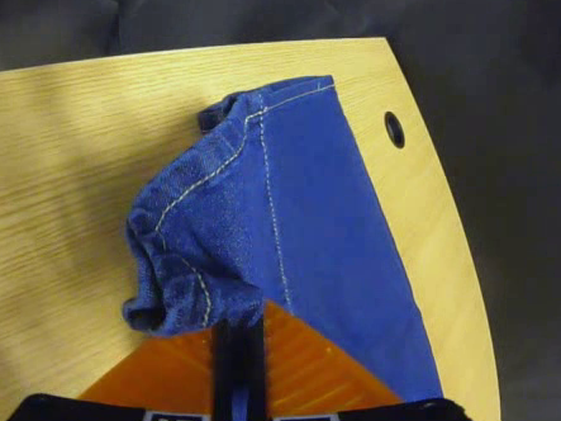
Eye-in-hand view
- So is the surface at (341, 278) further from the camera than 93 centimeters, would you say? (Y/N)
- N.
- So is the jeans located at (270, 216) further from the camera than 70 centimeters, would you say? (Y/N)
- N.
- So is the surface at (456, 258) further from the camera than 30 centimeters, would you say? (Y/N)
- Y.
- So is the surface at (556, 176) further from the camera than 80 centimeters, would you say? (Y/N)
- N.
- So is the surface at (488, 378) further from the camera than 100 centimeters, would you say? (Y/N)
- N.
